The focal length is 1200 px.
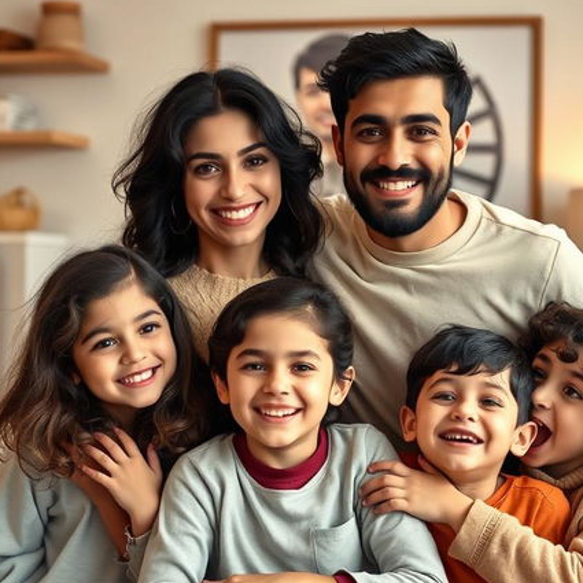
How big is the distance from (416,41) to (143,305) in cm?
68

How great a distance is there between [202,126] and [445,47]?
1.52 feet

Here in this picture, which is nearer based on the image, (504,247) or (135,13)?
(504,247)

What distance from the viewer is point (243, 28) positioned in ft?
16.1

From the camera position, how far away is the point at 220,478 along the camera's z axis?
6.35ft

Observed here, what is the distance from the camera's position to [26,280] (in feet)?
15.9

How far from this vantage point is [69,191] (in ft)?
16.8

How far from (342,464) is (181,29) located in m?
3.36

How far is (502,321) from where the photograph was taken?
2194mm

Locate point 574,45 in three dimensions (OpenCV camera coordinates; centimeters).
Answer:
(110, -96, 471)

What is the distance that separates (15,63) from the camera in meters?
4.93

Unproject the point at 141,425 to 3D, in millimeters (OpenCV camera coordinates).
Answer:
(-260, 234, 2094)

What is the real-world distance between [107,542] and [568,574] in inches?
30.6

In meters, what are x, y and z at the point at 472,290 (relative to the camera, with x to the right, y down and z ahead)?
(0.33, 0.00, 2.20)

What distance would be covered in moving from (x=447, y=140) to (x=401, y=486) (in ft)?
2.20

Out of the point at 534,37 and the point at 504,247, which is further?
the point at 534,37

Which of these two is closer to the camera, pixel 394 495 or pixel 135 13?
pixel 394 495

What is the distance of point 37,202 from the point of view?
16.8ft

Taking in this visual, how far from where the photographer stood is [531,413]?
2.01 meters

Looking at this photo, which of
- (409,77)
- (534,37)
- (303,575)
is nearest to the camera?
(303,575)

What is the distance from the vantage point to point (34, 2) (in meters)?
5.11

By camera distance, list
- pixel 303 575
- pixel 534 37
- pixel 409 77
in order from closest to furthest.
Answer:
pixel 303 575 < pixel 409 77 < pixel 534 37

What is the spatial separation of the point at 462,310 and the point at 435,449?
347mm
